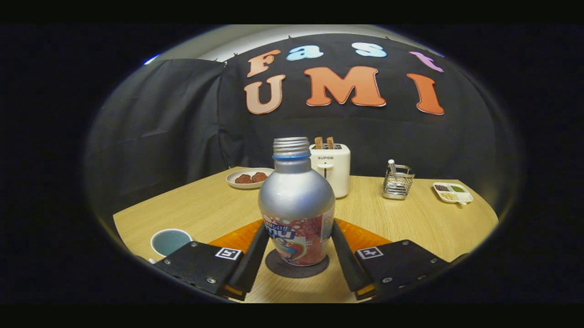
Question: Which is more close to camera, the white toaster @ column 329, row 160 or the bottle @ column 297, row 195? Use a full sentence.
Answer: When the white toaster @ column 329, row 160 and the bottle @ column 297, row 195 are compared by distance to the camera, the closer is the bottle.

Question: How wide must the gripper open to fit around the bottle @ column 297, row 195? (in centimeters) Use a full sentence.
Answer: A grasp on the bottle @ column 297, row 195 requires a jaw opening of about 6.1 cm.

